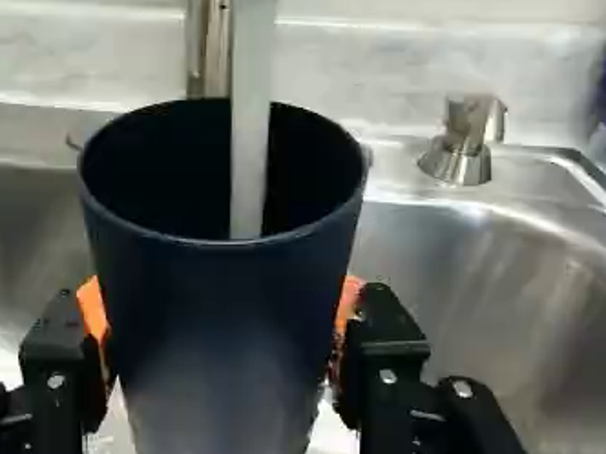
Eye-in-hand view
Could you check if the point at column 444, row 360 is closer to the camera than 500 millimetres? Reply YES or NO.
YES
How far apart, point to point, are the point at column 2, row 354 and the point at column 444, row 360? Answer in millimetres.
around 393 millimetres
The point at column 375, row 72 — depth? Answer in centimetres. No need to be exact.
around 41 centimetres
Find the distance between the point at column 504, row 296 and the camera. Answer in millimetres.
around 334 millimetres
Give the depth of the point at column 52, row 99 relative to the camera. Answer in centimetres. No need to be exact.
around 40 centimetres
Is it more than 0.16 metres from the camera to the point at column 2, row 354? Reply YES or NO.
YES
